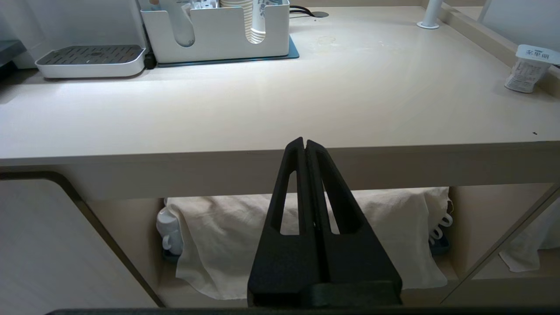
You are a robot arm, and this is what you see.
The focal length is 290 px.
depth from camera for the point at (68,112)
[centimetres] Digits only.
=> 45.6
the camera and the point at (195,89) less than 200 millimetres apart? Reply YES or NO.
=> NO
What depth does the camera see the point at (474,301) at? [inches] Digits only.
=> 33.4
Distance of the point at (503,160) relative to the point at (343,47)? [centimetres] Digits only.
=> 39.1
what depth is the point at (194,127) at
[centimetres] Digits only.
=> 42.6
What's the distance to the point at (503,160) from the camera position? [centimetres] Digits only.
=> 42.2
